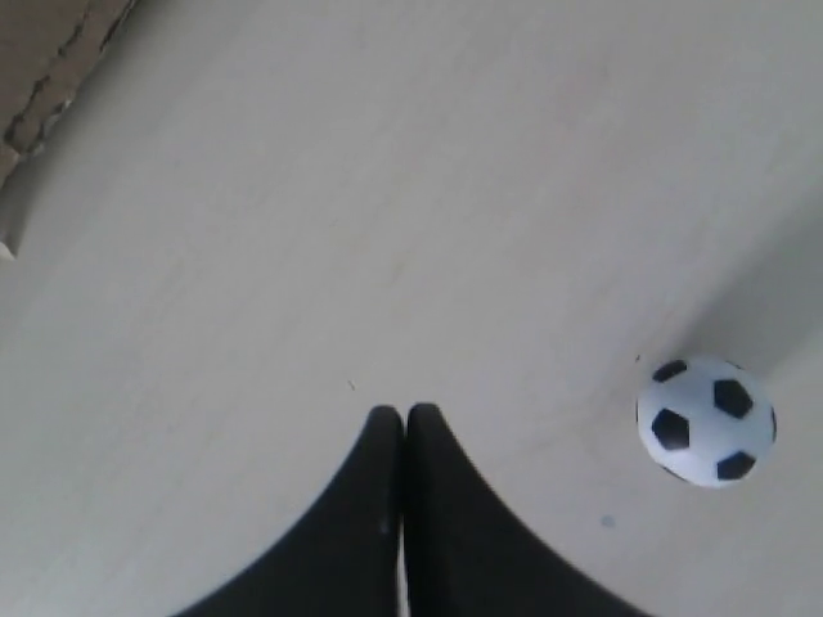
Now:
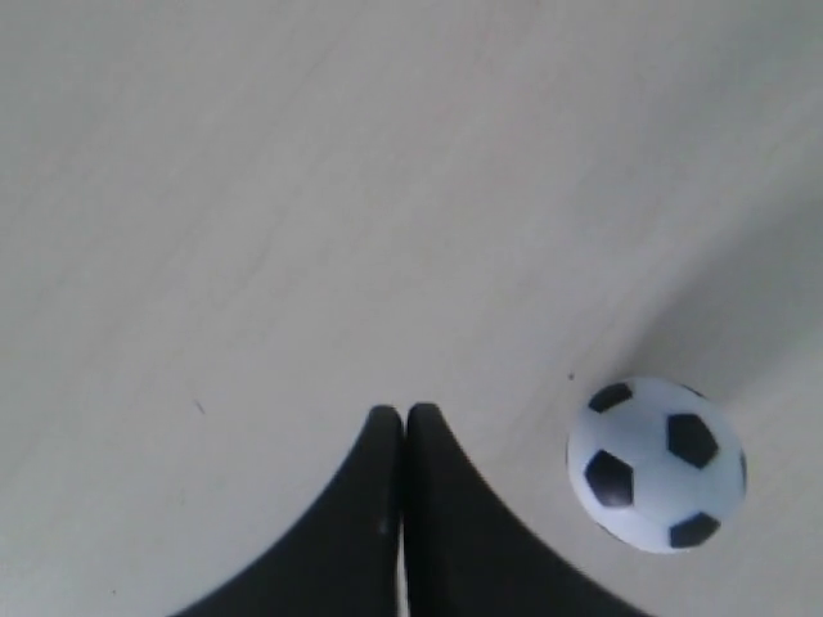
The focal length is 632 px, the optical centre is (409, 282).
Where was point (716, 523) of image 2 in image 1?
[753, 460]
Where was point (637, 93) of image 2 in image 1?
[683, 138]
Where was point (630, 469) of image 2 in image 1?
[687, 421]
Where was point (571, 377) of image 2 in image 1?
[638, 358]
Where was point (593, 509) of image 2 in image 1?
[658, 454]
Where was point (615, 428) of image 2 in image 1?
[674, 393]
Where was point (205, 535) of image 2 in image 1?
hidden
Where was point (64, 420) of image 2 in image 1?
[254, 396]
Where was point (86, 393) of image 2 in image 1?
[270, 376]
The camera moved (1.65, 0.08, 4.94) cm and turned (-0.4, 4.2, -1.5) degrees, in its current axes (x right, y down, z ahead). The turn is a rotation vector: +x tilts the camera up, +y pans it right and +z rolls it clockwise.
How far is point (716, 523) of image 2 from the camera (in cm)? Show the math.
Match in image 1: (753, 460)
Lens distortion: small
With the camera's turn undone = (753, 460) rotated by (0.4, -4.2, 1.5) degrees = (690, 457)
Shift in y = 457 − 523 = -66 px
Pixels from centre = 457 − 282 = 175 px
Depth = (focal length × move down − pixels from centre × move ahead) / shift = (632 × 0.08 − 175 × 4.94) / (-66) = (50.56 − 864.5) / (-66) = -813.94 / (-66) = 12.3 cm
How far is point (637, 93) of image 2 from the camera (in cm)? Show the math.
Match in image 1: (683, 138)
Lens distortion: small
With the camera's turn undone = (683, 138) rotated by (0.4, -4.2, 1.5) degrees = (634, 144)
Shift in y = 144 − 93 = 51 px
Pixels from centre = 144 − 282 = -138 px
Depth = (focal length × move down − pixels from centre × move ahead) / shift = (632 × 0.08 − (-138) × 4.94) / 51 = (50.56 − (-681.72)) / 51 = 732.28 / 51 = 14.4 cm
